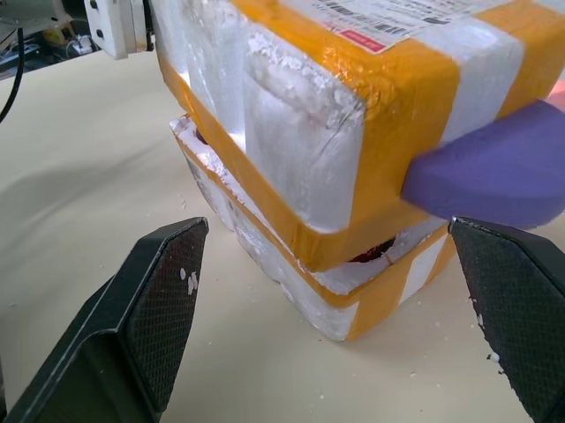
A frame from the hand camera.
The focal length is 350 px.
For this image, is pixel <418, 253> less than 16 cm away from the camera?
no
Could you figure out which of pixel <539, 352> and pixel <385, 270> is farther away?
pixel <385, 270>
For this image, determine the depth of pixel <485, 269>.
8 cm
Tell me the distance from the viewpoint to pixel <519, 335>.
7 cm
How much distance separates the camera from pixel <160, 260>?
7 cm
Estimate the true distance between pixel <175, 233> and pixel <519, 335>.
8 cm
